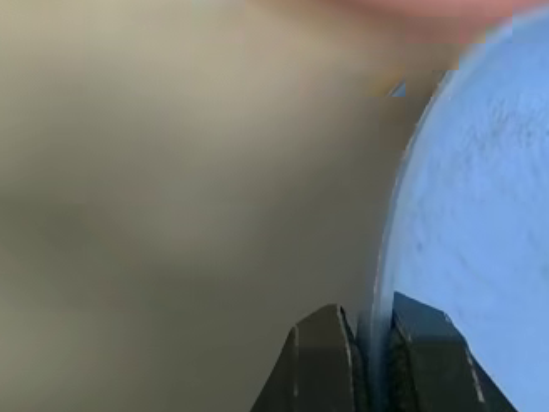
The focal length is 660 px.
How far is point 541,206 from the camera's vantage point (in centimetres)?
14.5

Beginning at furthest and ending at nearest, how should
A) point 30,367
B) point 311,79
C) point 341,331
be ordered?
point 311,79 → point 30,367 → point 341,331

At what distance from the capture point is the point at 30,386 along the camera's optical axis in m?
0.121

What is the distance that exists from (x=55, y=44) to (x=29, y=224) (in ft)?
0.164

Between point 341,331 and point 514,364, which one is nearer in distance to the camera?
point 341,331

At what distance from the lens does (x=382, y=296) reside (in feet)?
0.284

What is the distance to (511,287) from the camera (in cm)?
13.2

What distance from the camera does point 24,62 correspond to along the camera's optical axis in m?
0.159

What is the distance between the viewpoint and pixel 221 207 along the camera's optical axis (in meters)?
0.158

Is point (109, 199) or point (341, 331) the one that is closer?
point (341, 331)

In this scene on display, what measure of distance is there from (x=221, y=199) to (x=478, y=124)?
60 millimetres

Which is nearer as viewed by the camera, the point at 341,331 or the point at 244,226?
the point at 341,331

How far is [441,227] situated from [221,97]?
0.243 feet

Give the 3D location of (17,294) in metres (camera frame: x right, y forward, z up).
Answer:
(-0.050, 0.130, -0.017)

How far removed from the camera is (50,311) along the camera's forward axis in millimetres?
130

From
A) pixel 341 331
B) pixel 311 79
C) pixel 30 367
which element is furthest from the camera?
pixel 311 79

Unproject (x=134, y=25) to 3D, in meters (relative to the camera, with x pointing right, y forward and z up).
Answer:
(-0.036, 0.177, 0.046)

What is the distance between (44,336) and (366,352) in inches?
2.78

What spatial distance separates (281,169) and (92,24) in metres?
0.059

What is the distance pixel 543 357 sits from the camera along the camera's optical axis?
5.08 inches

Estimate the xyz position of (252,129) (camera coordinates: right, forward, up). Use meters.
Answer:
(-0.005, 0.174, 0.019)

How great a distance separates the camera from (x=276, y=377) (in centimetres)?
7.4

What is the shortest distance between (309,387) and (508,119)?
0.317 feet
